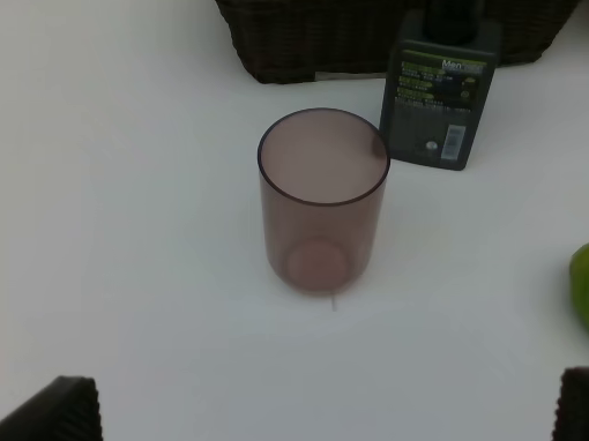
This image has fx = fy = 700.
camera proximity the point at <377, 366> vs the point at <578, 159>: The point at <377, 366>
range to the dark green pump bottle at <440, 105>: 437 mm
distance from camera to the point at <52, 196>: 459 mm
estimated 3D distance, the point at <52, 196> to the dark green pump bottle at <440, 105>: 255 mm
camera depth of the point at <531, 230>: 456 mm
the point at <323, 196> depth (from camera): 401 mm
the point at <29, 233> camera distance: 441 mm
